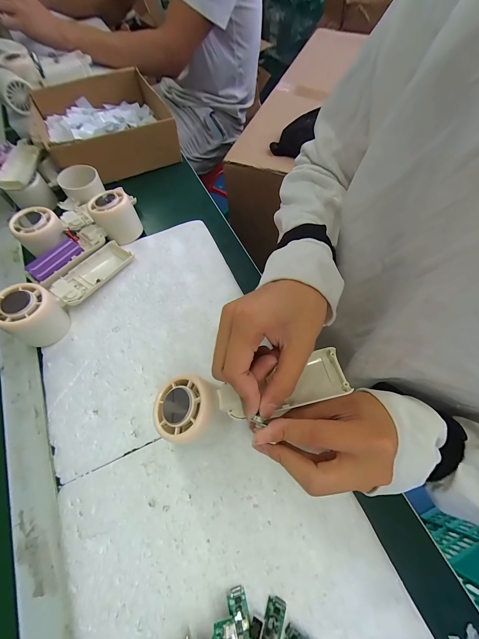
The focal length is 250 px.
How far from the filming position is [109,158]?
0.406 m

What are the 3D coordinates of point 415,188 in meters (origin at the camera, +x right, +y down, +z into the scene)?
(0.129, -0.096, 0.187)

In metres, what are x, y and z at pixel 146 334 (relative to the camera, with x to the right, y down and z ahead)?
(-0.112, 0.018, 0.308)

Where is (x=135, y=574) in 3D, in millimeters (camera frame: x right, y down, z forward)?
(-86, 210, 210)

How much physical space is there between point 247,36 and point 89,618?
112.5 cm

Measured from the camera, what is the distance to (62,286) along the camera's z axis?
0.310 m

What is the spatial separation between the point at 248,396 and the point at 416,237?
0.179 meters

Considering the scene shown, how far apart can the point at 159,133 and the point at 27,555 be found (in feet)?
1.802

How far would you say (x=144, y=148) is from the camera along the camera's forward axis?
0.420m

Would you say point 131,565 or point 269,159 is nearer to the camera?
point 131,565

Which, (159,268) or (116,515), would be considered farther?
(159,268)

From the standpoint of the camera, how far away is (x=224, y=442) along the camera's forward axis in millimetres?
251

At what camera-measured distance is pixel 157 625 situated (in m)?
0.197

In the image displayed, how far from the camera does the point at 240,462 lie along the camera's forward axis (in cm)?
24.6

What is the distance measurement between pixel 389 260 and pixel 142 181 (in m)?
0.425

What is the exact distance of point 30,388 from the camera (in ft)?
0.947

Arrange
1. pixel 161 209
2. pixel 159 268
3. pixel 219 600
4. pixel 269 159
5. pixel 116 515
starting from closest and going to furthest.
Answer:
1. pixel 219 600
2. pixel 116 515
3. pixel 159 268
4. pixel 161 209
5. pixel 269 159

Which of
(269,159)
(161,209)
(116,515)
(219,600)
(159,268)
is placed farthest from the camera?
(269,159)

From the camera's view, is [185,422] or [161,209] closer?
[185,422]

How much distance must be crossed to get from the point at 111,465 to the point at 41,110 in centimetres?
60.3

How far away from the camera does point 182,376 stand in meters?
0.227

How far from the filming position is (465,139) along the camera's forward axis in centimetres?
15.5

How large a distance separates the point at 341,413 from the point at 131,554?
21.4 cm
